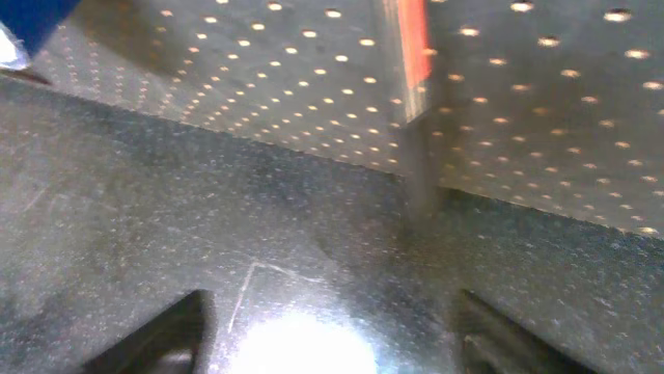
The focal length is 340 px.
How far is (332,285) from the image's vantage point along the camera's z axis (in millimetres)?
258

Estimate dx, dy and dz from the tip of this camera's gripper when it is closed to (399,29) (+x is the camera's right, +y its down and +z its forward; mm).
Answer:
(27, -92, 31)

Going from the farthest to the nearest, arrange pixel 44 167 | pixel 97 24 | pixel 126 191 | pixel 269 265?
pixel 44 167 > pixel 126 191 > pixel 269 265 > pixel 97 24

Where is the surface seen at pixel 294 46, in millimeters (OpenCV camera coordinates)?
(-17, -69, 163)

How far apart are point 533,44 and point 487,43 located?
1.5cm

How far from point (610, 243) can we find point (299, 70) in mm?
234

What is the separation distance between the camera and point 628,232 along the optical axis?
0.228m

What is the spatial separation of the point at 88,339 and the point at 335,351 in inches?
8.34

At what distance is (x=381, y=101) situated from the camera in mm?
182

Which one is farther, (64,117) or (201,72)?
(64,117)

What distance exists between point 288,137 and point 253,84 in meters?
0.069

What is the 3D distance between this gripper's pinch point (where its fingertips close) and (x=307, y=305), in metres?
0.170

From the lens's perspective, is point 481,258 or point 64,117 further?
point 64,117

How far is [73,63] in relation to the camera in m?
0.279

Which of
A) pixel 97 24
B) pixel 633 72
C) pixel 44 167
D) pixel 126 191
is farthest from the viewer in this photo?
pixel 44 167

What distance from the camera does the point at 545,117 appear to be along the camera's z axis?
151 mm

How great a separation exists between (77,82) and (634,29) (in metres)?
0.401

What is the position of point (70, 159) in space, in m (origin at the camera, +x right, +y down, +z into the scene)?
(-0.261, -0.031, 0.339)

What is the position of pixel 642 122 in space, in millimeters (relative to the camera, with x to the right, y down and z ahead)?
(124, -27, 134)

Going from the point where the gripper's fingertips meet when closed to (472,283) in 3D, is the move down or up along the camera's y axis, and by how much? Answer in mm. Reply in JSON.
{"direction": "down", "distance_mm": 35}

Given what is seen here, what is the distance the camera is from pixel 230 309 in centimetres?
27.0

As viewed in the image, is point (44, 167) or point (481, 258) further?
point (44, 167)

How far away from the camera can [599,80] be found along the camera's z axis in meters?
0.123

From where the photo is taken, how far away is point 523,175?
205 millimetres

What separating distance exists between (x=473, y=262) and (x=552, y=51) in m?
0.162

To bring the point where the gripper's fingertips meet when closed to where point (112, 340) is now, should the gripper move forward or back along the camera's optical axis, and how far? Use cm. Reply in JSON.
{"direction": "back", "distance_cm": 2.9}

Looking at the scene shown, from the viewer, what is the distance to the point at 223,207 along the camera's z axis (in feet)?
0.967
